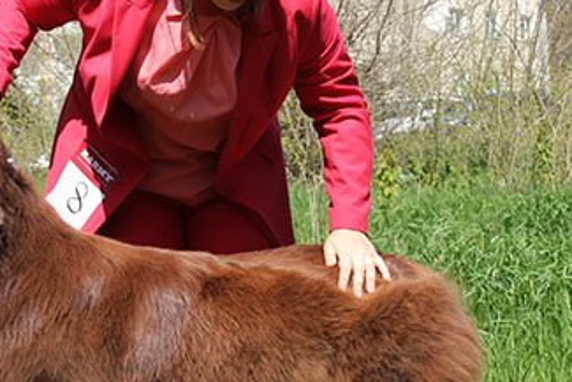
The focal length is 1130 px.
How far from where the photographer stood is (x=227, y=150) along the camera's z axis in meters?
4.07

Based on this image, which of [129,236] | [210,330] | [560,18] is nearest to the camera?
[210,330]

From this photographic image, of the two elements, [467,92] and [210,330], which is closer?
[210,330]

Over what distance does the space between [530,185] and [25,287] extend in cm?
825

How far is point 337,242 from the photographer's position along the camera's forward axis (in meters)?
3.85

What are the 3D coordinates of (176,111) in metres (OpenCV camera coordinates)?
(-0.38, -0.27, 3.92)

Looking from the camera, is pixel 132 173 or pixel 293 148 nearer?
pixel 132 173

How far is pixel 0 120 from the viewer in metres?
12.7

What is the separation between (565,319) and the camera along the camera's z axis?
555cm

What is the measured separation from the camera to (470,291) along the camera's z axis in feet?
20.0

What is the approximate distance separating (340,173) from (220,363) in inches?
36.0

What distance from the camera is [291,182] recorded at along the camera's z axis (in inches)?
395

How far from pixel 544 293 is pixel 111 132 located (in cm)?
285

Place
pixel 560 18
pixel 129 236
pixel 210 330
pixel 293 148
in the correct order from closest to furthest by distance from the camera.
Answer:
pixel 210 330, pixel 129 236, pixel 293 148, pixel 560 18

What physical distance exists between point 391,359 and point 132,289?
2.81 ft

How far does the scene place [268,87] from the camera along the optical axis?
400 cm

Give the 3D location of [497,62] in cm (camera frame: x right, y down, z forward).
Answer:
(219, -133, 1212)

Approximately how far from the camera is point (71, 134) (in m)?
4.09

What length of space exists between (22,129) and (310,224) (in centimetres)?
506

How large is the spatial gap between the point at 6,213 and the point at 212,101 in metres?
0.83

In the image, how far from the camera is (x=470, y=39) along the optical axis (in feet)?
39.0

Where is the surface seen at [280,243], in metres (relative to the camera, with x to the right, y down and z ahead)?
(-0.02, 0.21, 4.42)

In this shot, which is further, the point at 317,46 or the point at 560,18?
the point at 560,18
